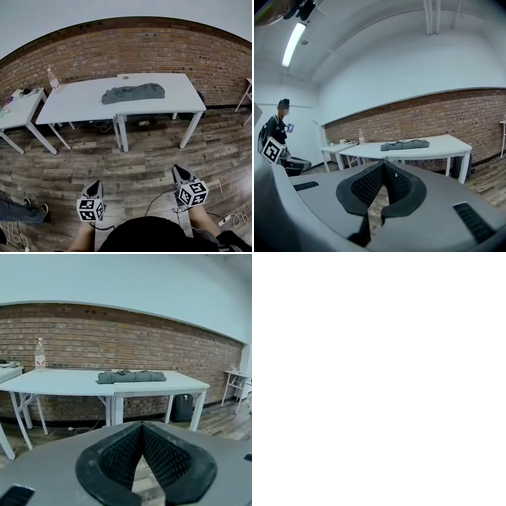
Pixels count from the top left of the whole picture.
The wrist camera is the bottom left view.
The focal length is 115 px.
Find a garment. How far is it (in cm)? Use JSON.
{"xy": [131, 376], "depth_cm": 83.8}
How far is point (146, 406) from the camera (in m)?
1.55
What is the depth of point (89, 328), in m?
1.15
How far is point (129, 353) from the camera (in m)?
1.34
